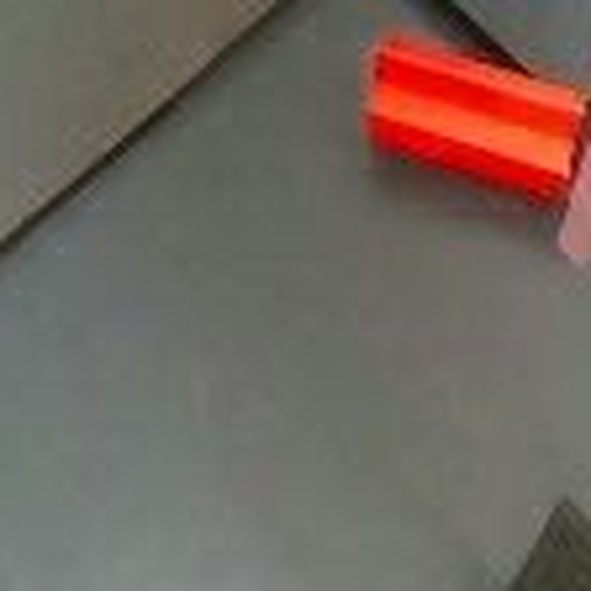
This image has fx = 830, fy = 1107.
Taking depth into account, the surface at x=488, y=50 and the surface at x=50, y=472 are 22.9 centimetres apart.
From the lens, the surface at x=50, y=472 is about 30.5 centimetres away.
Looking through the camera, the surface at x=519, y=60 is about 35.4 centimetres away.
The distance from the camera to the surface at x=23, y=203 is 33.7 centimetres.
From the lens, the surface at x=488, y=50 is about 37.2 centimetres away.
